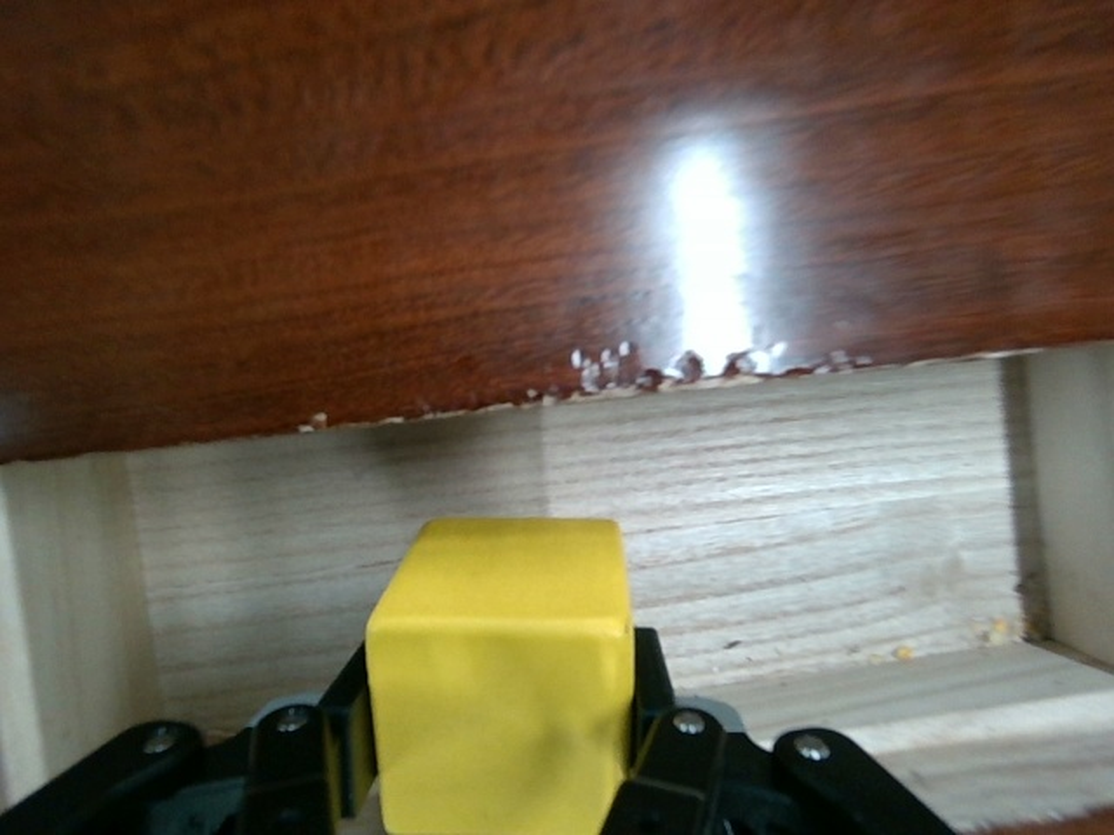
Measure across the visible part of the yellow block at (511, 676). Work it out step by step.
Actual span ≈ 4.7 cm
Endpoints: (369, 676), (632, 676)
Apparent span = 632 - 369 = 263 px
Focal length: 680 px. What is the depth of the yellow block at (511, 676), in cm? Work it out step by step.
Depth = focal length · actual span / apparent span = 680 · 4.7 / 263 = 12.2 cm
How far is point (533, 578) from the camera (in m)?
0.133
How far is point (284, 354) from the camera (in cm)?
13.7
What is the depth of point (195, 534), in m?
0.217
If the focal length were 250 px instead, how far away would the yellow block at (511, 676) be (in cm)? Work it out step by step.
Depth = focal length · actual span / apparent span = 250 · 4.7 / 263 = 4.5 cm
